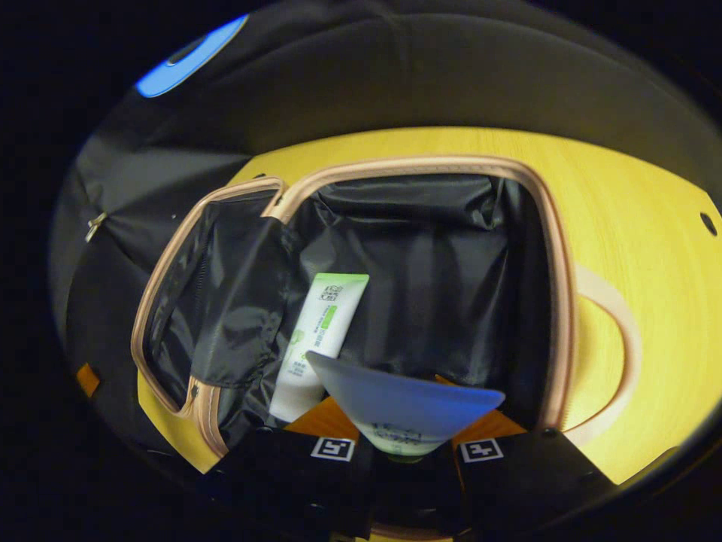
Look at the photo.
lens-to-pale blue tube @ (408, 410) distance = 6.5 cm
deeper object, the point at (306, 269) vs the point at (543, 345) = the point at (306, 269)
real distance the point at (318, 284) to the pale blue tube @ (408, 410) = 16.8 cm
